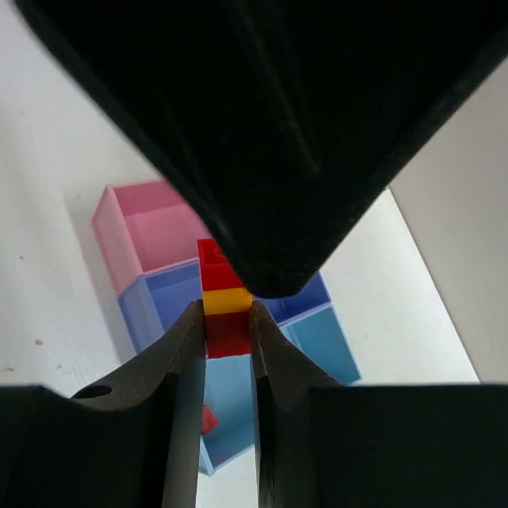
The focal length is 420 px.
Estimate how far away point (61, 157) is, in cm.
37.9
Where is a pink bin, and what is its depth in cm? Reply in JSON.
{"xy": [147, 230], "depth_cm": 39.5}
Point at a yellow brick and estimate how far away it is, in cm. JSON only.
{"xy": [222, 301], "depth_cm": 13.5}
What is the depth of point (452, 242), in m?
0.543
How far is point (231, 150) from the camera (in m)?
0.064
